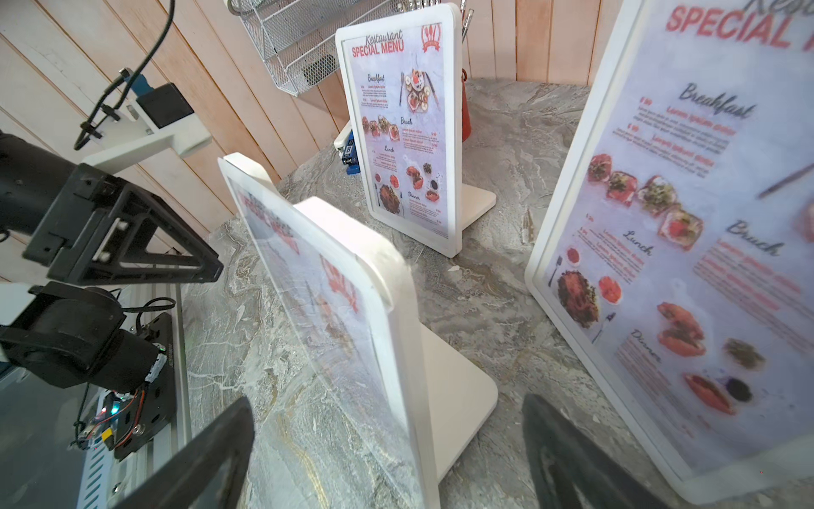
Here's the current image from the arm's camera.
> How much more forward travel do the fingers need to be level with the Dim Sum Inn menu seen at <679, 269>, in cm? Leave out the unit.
6.3
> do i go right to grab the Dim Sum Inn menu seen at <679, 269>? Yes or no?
yes
